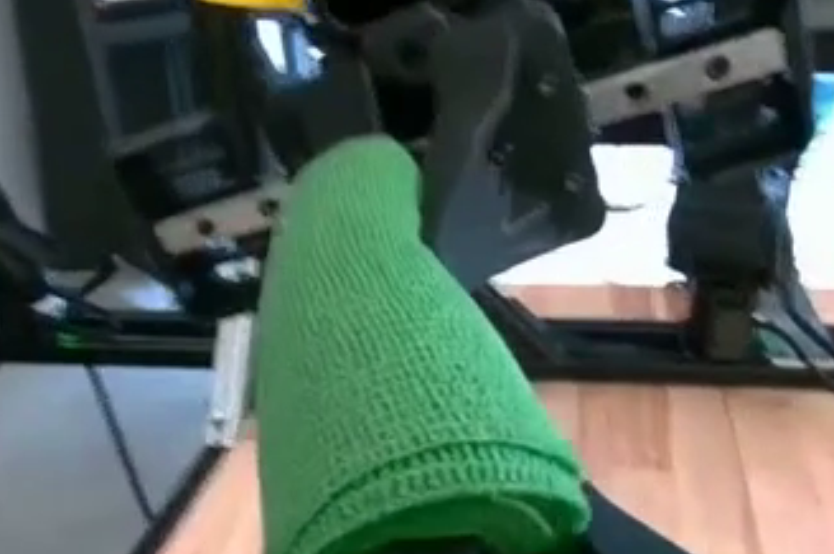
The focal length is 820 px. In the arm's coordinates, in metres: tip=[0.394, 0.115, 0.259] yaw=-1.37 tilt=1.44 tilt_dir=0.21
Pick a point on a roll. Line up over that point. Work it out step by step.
Roll: at (380, 395)
Spot straight below the gripper: (524, 511)
Offset right in the image ≈ -0.017 m
Offset up in the image ≈ -0.006 m, ignoring height (the point only appears above the landing spot because of the viewpoint)
Image right, in the arm's axes = (cos(yaw), sin(yaw)) = (cos(-1.37), sin(-1.37)) = (0.199, -0.980)
Image up, in the arm's axes = (-sin(yaw), cos(yaw)) = (0.980, 0.199)
Move = offset right · image right + offset up · image up = -0.017 · (0.199, -0.980) + (-0.006) · (0.980, 0.199) = (-0.009, 0.015) m
Target = tip + move = (0.394, 0.115) + (-0.009, 0.015) = (0.385, 0.130) m
Distance to move = √((-0.009)² + 0.015²) = 0.017 m
Lined up already (within 0.02 m)? 0.017 < 0.02, so yes
